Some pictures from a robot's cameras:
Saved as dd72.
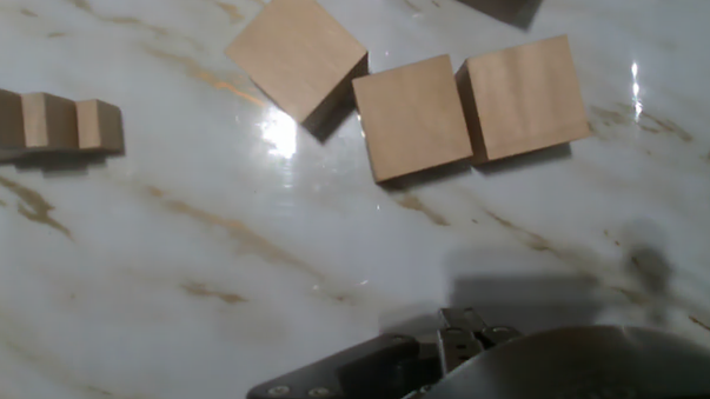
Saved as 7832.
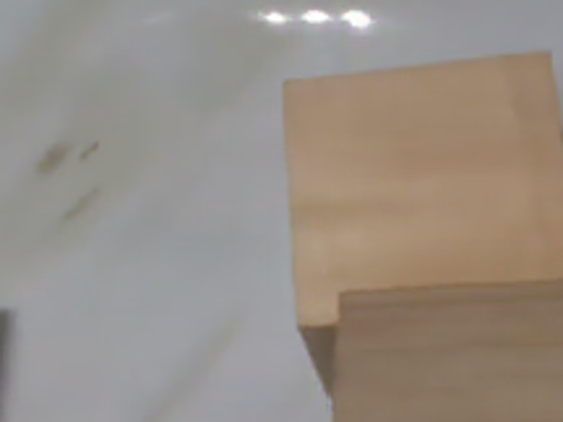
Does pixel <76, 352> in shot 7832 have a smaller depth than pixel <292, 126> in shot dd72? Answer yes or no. Yes
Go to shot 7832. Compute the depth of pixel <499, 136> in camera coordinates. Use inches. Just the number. 10
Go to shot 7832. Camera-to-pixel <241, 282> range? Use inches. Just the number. 12
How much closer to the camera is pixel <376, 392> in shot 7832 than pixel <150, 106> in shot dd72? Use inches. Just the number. 7
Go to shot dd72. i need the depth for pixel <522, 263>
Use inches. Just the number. 14
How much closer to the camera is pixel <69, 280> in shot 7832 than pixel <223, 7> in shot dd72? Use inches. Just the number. 2
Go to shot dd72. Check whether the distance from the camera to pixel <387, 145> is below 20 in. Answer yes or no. Yes
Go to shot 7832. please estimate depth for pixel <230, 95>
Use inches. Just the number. 13
